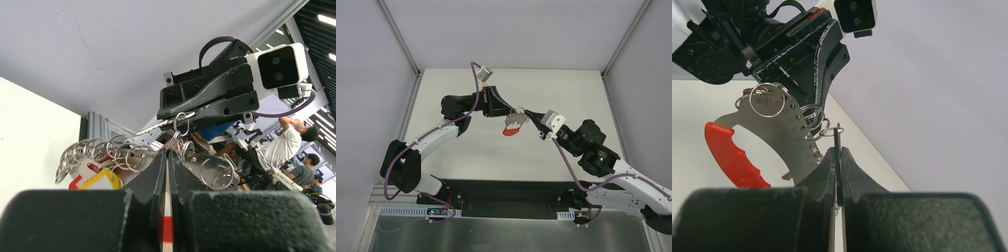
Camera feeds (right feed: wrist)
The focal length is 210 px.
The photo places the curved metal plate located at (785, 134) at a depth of 152 mm.
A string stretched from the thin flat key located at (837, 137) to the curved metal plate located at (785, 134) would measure 39 mm.
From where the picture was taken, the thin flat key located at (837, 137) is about 154 mm away.
